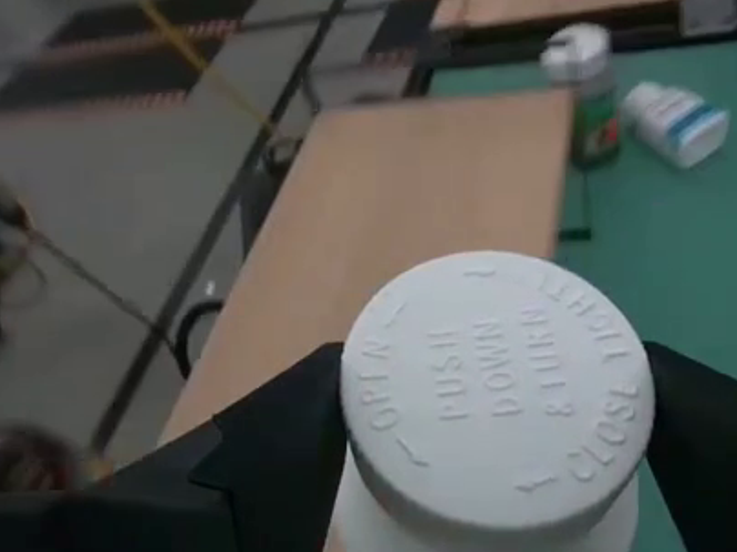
**Which is the more faraway one, the white cap located at column 497, row 390 or the spot at pixel column 283, row 241?**
The spot at pixel column 283, row 241

**How far back from the lens is the spot at pixel column 500, row 51?**
650 mm

**Tell me how far it is between the white cap located at column 497, row 390 and the spot at pixel column 626, row 292.**
388 mm

**How far into the scene is the spot at pixel column 371, row 59, counting from the camera?**
2318 mm

**Checking: how far is the spot at pixel column 486, row 17 from my camera right now?**
698 mm

**the spot at pixel column 626, row 292 or the spot at pixel column 61, row 418 nearer to camera**
The spot at pixel column 626, row 292

